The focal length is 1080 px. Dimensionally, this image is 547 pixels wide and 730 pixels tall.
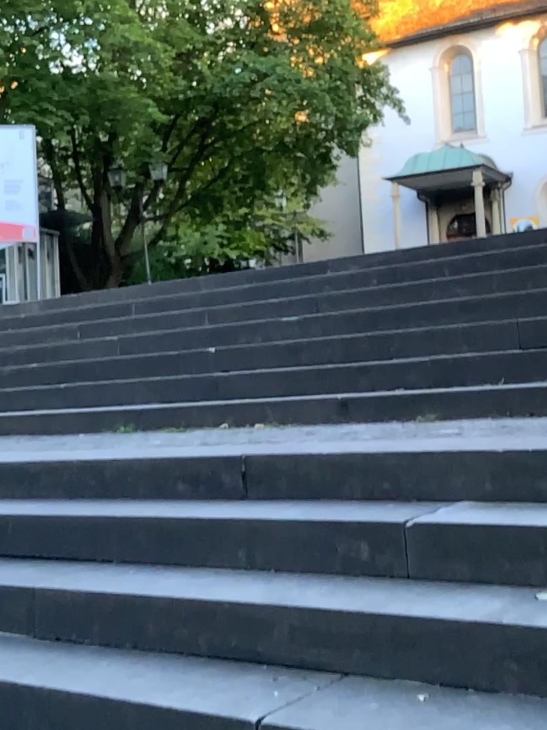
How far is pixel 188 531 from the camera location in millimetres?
3306

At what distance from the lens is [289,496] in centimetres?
334

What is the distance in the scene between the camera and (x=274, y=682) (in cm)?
248

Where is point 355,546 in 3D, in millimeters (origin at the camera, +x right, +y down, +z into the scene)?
(217, 479, 2877)

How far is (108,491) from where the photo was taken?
3.88m

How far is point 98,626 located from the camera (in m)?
2.96

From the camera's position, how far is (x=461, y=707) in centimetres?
217

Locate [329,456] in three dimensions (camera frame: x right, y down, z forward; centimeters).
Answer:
(18, 28, 338)

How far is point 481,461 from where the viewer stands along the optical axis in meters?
3.10

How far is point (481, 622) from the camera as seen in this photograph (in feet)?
7.61

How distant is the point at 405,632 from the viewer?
2.41 metres
